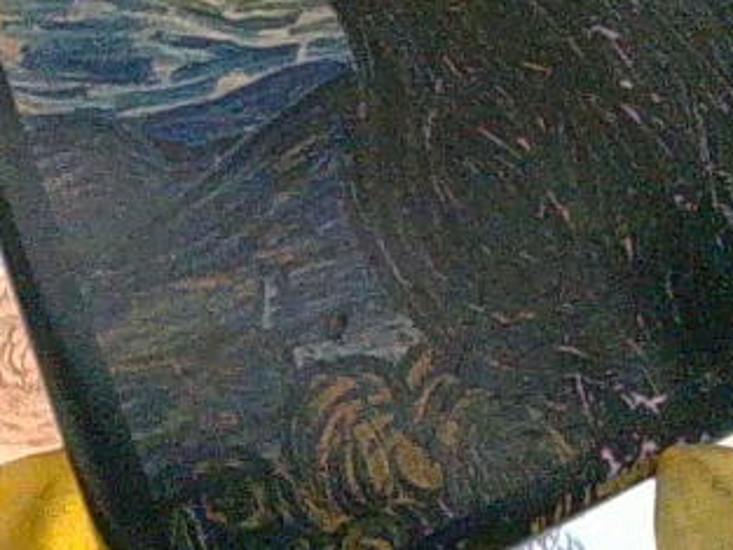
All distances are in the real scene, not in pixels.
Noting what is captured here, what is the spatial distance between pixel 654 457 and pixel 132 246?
54mm

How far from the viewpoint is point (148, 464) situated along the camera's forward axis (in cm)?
8.0

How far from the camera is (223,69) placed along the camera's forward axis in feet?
0.303

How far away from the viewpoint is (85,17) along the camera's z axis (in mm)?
92

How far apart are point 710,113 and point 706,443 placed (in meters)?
0.037

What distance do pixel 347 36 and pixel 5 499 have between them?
56 mm

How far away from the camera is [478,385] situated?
0.088m

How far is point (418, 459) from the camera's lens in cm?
8.5

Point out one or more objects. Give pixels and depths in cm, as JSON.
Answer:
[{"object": "tin", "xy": [427, 69], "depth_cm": 9.7}]

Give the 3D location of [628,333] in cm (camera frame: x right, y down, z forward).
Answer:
(2.6, 0.6, 9.3)

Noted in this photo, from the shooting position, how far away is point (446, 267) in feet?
0.297

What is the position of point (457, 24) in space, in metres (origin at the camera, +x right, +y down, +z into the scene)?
(0.010, -0.028, 0.099)

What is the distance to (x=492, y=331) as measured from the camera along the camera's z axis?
9.0 cm

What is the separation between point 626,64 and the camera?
0.337 ft
